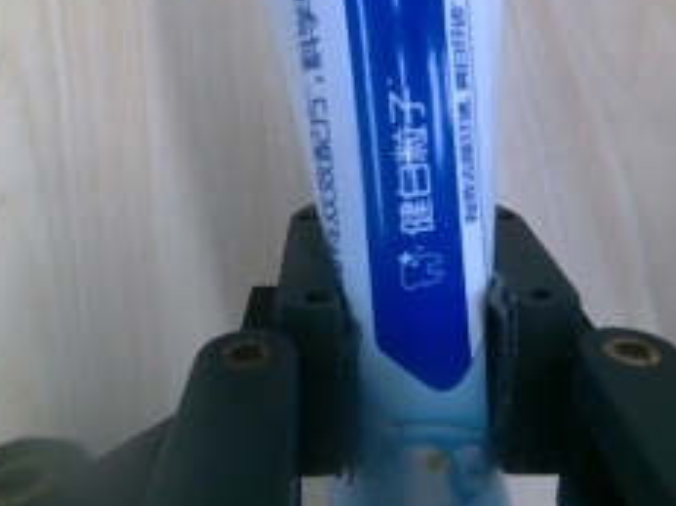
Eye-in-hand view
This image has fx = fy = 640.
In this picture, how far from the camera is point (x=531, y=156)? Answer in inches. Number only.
6.6
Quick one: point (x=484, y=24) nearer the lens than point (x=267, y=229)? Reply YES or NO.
YES.
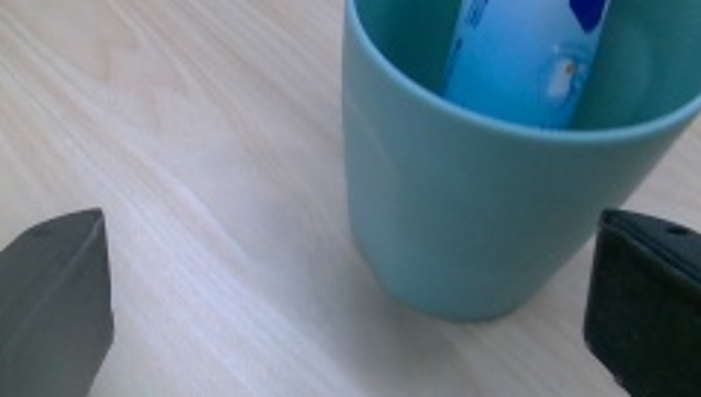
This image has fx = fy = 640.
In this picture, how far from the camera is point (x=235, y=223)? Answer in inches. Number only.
9.0
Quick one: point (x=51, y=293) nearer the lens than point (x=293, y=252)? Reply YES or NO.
YES.
